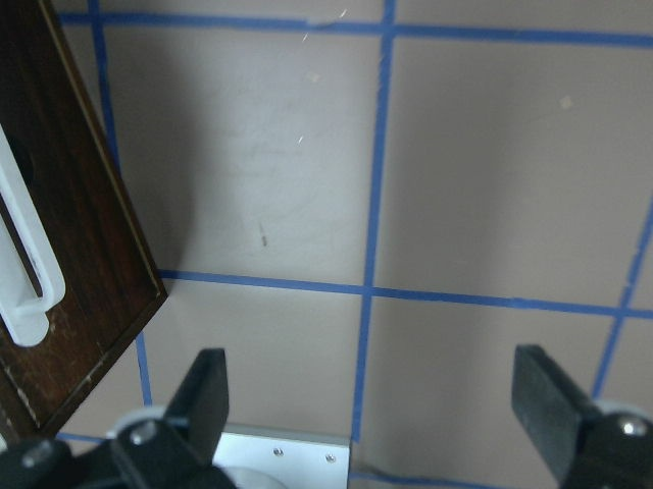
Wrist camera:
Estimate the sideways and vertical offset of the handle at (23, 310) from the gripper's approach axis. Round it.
It's 21 centimeters to the left and 3 centimeters down in the gripper's frame.
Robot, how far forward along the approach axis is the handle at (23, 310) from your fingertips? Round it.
It's 13 centimeters.
